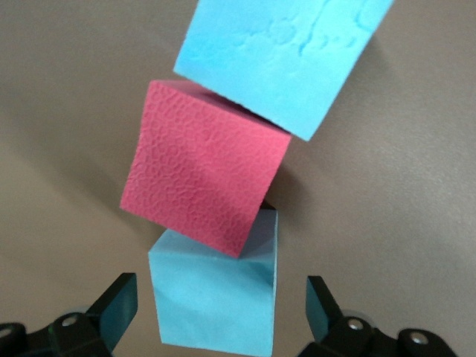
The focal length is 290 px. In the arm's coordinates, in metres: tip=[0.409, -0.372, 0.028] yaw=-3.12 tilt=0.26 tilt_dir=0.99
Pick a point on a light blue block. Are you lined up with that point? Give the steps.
Light blue block: pixel (280, 57)
Where the gripper would land: (222, 290)
Offset right in the picture ≈ 0.031 m
Offset up in the picture ≈ 0.119 m
Picture right, in the arm's axes = (cos(yaw), sin(yaw)) = (cos(-3.12), sin(-3.12)) = (-1.000, -0.022)
Picture up, in the arm's axes = (-sin(yaw), cos(yaw)) = (0.022, -1.000)
Move = offset right * picture right + offset up * picture up = 0.031 * (-1.000, -0.022) + 0.119 * (0.022, -1.000) = (-0.028, -0.120) m
Goal = tip + move = (0.409, -0.372) + (-0.028, -0.120) = (0.381, -0.492) m
Length of the move = sqrt((-0.028)^2 + (-0.120)^2) = 0.123 m
Lined up (within 0.02 m)? 0.123 >= 0.02, so no
